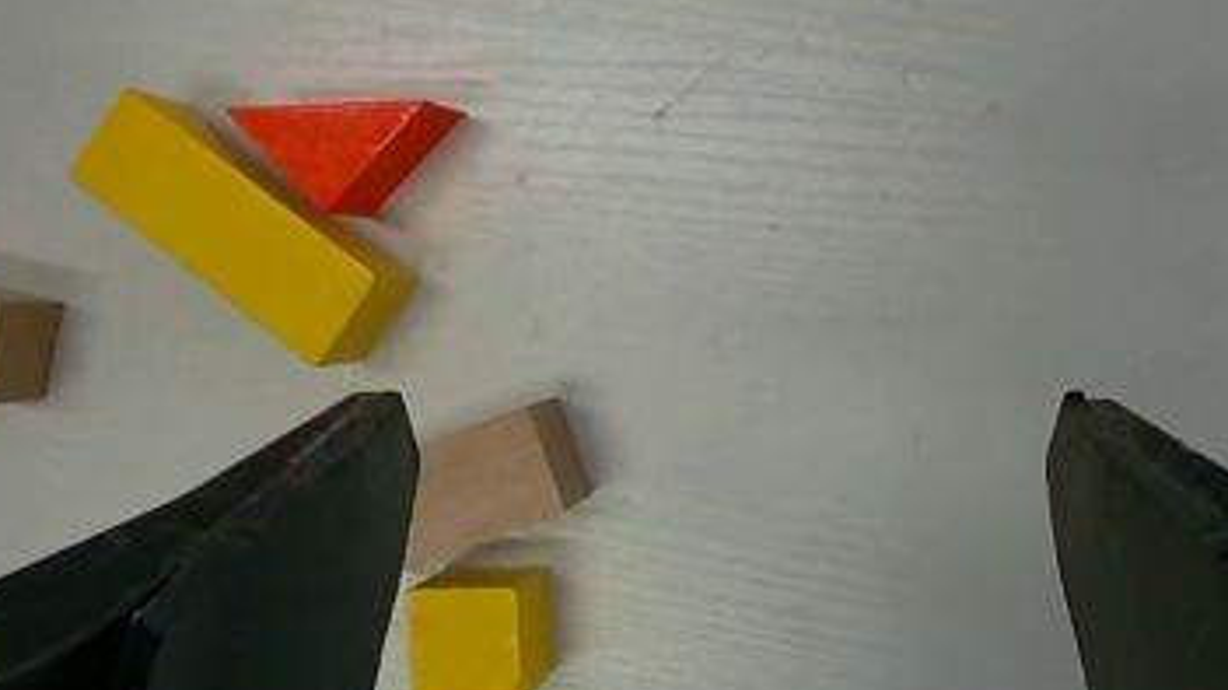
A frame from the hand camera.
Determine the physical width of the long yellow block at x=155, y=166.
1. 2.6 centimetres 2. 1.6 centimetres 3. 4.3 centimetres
1
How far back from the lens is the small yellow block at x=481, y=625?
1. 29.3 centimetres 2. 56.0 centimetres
1
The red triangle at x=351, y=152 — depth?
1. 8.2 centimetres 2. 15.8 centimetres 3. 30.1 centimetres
3
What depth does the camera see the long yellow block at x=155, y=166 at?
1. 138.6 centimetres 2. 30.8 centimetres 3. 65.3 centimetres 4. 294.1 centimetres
2
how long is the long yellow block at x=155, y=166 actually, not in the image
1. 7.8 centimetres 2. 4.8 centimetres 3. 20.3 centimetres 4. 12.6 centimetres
1
